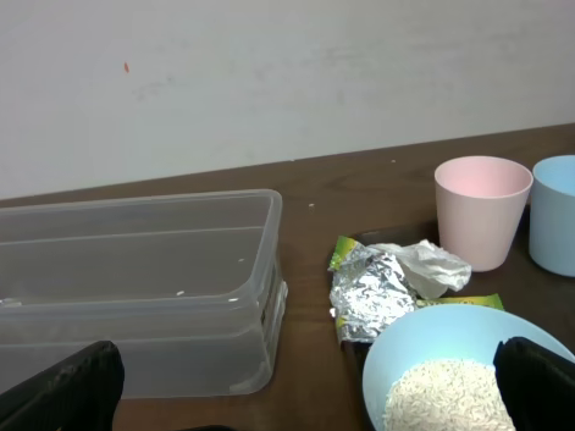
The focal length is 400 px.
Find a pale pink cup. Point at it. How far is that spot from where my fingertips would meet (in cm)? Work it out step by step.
Where the fingertips would meet: pixel (306, 360), depth: about 9.5 cm
Pale pink cup: pixel (482, 183), depth: about 35.6 cm
Ahead = object depth - fingertip depth = 35.6 - 9.5 = 26.1 cm
Right of the fingertips: about 15.6 cm
Down from the fingertips: about -6.7 cm
Distance = sqrt(ahead^2 + right^2 + down^2) = sqrt(26.1^2 + 15.6^2 + (-6.7)^2) = 31.1 cm
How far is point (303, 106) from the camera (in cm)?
57.8
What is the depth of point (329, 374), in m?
0.281
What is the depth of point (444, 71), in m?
0.566
